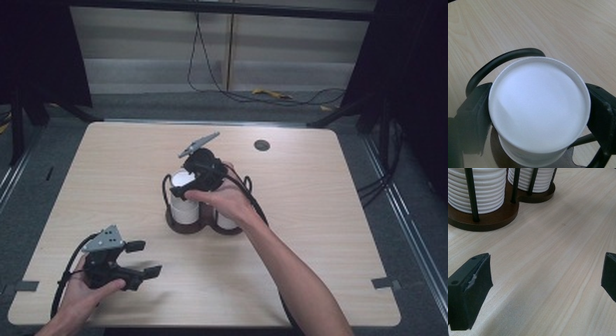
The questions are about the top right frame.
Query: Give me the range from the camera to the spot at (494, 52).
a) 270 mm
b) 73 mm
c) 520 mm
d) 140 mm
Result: a
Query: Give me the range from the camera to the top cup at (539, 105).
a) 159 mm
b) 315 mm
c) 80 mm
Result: c
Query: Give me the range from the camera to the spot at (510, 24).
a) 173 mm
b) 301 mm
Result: b
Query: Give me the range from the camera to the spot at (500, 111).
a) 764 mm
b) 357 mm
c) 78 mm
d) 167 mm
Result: c
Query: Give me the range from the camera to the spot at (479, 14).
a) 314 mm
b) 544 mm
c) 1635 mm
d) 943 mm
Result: a
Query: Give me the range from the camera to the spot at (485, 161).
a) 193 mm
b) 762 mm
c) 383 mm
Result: a
